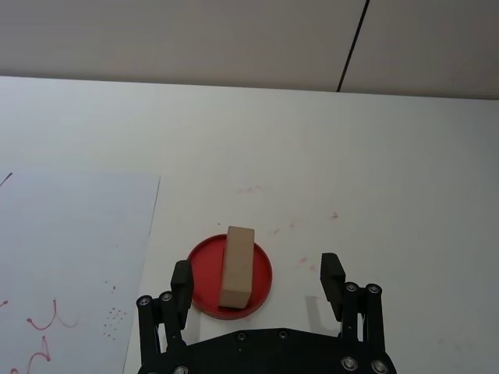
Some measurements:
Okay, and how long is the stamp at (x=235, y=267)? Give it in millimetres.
53
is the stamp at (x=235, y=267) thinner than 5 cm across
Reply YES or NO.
YES
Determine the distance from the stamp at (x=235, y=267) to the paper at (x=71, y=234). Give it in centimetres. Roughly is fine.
14
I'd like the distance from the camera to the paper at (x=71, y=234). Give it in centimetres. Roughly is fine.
24
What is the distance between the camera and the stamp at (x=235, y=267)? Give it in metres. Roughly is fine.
0.19
